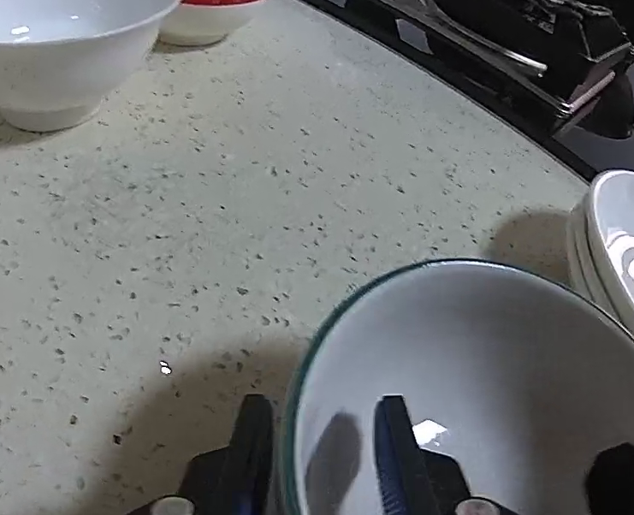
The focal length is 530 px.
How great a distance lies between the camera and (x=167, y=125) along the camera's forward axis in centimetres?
22.3

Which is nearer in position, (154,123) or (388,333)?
(388,333)

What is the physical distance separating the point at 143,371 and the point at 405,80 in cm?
24.5

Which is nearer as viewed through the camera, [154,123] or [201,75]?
[154,123]

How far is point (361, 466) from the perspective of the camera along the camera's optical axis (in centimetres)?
12.0

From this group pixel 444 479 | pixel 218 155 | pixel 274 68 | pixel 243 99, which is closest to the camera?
pixel 444 479

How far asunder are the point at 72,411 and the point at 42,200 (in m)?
0.09

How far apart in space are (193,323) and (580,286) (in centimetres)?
13.9

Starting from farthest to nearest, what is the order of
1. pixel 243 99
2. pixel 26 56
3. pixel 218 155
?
pixel 243 99, pixel 218 155, pixel 26 56

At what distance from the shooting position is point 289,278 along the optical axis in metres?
0.18

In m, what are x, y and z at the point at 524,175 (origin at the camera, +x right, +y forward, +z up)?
(0.115, 0.275, 0.046)

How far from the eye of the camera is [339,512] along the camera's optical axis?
11.0cm

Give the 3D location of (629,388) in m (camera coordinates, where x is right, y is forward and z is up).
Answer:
(0.086, 0.124, -0.036)

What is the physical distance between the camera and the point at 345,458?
0.379 ft

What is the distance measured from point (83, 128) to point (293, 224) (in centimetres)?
10.3

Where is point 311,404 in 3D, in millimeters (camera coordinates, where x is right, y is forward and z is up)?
(-1, 98, -28)

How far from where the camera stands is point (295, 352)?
0.16 m

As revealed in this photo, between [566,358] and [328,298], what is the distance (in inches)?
3.22

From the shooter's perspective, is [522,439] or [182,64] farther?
[182,64]

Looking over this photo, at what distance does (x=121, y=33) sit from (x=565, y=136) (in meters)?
0.28

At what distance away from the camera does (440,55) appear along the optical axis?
13.69 inches

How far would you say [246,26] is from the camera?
0.31 m

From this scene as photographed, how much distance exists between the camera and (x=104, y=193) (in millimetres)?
186
